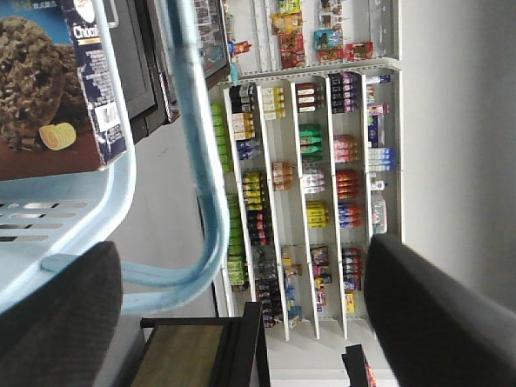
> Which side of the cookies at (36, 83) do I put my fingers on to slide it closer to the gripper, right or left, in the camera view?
Left.
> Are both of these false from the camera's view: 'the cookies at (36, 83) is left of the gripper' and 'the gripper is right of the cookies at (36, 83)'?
No.
